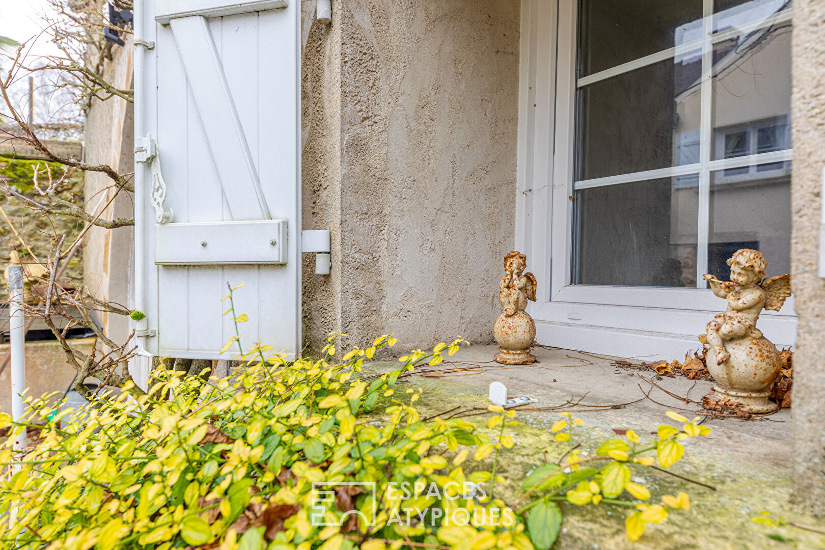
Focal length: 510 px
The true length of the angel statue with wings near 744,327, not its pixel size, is 22.8 cm.
